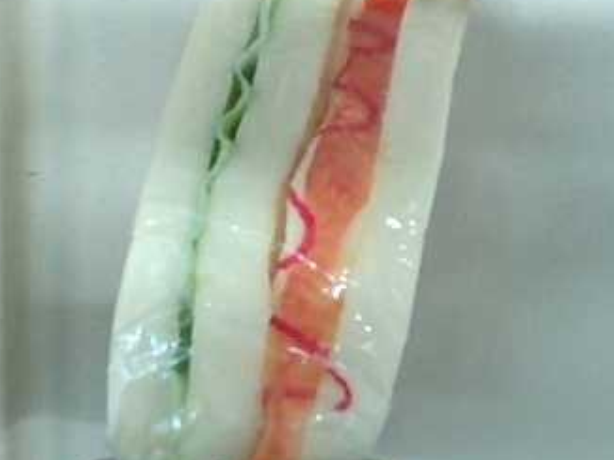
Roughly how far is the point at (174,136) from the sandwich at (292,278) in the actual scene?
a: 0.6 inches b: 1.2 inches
b

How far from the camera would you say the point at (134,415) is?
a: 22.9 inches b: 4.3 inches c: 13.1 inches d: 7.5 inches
b

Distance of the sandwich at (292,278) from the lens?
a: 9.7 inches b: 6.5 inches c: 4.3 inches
c

